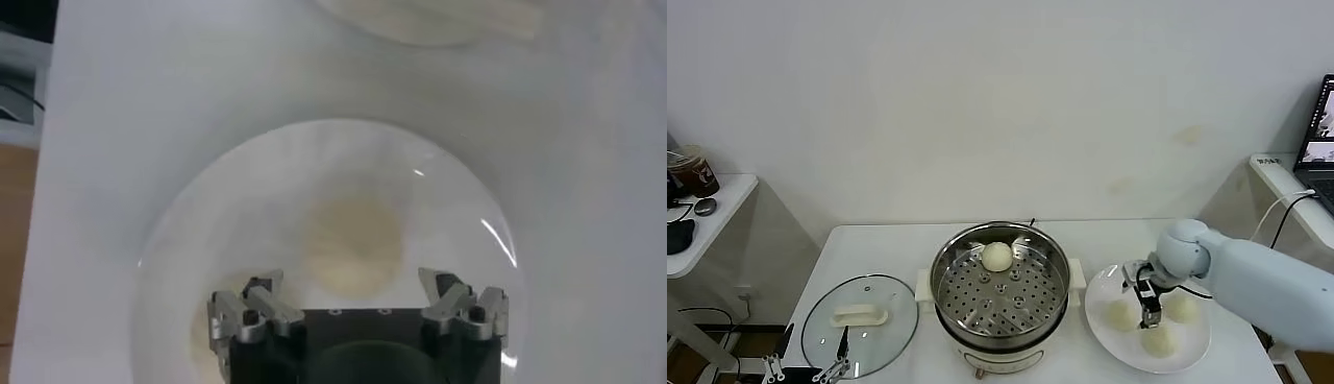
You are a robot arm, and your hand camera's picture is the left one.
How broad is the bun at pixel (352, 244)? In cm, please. 8.0 cm
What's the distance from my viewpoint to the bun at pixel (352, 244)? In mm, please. 281 mm
